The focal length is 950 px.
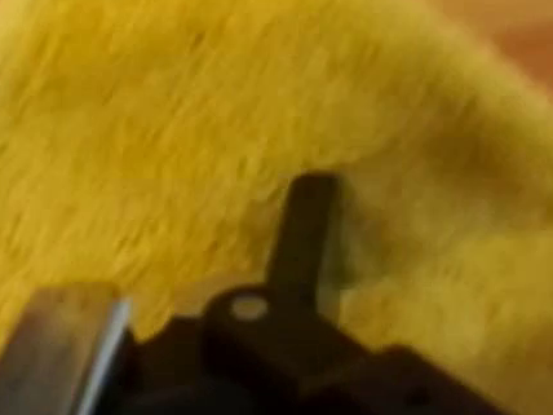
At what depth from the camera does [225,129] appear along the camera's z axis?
16.0 centimetres

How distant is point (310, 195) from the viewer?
14.5 centimetres

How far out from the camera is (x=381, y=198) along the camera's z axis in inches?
6.26

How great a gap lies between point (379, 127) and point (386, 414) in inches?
2.97

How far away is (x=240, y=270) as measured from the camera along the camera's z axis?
164 mm

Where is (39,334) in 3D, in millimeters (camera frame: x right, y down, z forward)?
(-25, 14, 113)

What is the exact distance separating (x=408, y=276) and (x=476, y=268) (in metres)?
0.011

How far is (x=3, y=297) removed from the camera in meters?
0.167

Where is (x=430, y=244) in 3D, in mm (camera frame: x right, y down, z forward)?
(26, 6, 159)

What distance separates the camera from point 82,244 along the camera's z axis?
164 millimetres

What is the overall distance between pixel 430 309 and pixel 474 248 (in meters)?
0.013

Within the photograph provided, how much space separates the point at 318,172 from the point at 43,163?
4.5 cm

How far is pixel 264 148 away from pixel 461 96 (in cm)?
3.4

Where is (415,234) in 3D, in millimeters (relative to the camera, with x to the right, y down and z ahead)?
(23, 5, 159)

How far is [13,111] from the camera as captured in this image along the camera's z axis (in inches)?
6.44

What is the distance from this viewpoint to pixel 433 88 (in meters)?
0.154

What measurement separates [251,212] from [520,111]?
0.156 ft

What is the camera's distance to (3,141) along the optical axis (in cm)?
16.4
